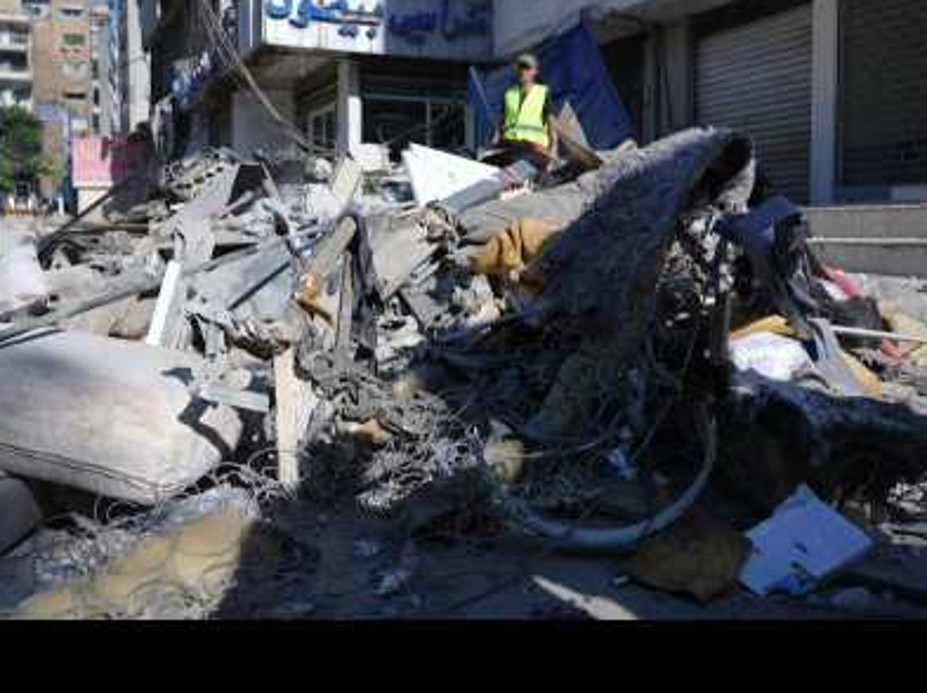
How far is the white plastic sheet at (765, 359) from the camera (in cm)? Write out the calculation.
Edge pixels: (729, 344), (811, 366)
True size ≈ 35.7 cm
Size in the image = √((811 − 729)² + (366 − 344)²) = 85 px
Focal length ≈ 890 px
Distance = focal length × true size ÷ size in the image = 890 × 35.7 ÷ 85 = 373.8 cm
